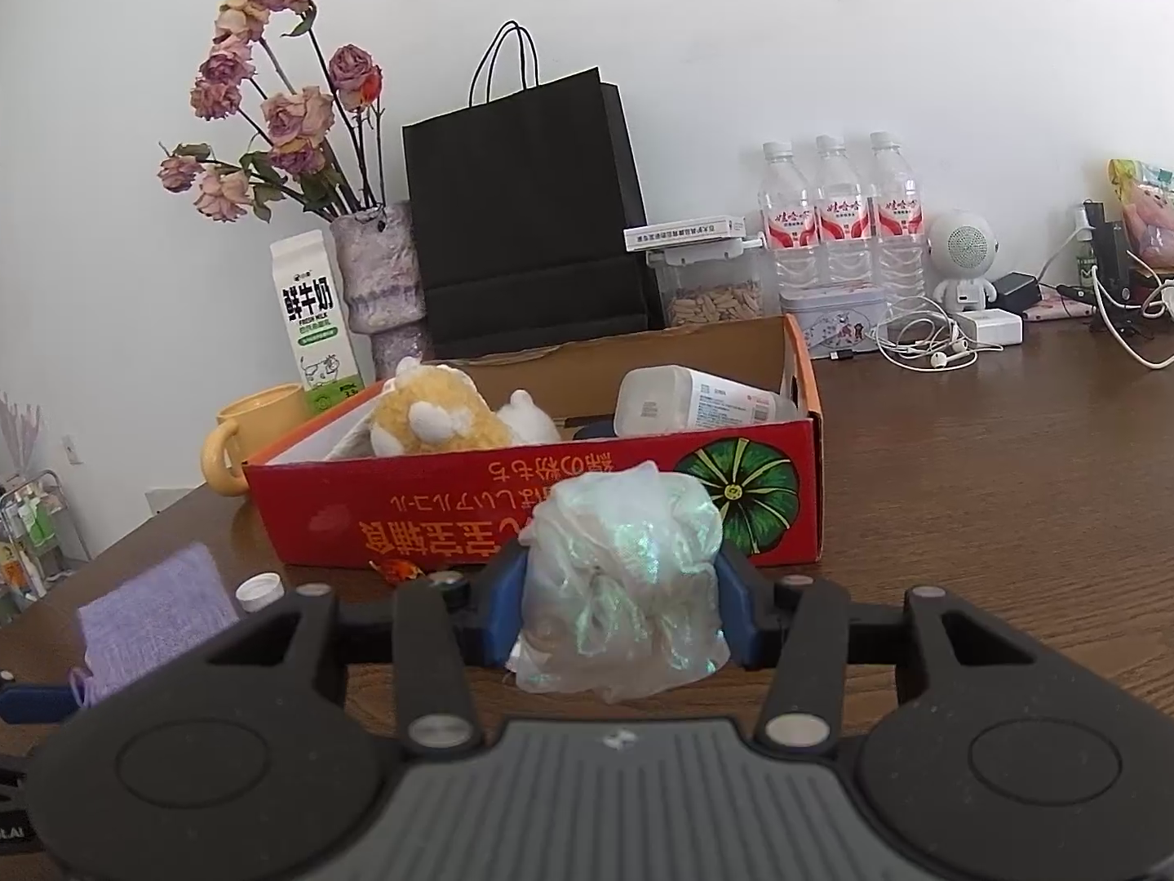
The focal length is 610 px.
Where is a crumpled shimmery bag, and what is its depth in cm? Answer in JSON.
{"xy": [622, 588], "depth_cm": 12.2}
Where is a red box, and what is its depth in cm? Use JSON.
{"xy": [458, 514], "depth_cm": 28.6}
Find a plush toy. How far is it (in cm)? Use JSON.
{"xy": [434, 420], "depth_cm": 27.9}
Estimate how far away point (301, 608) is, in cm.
7.8
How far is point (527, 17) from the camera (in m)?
0.642
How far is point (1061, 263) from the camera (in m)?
0.587
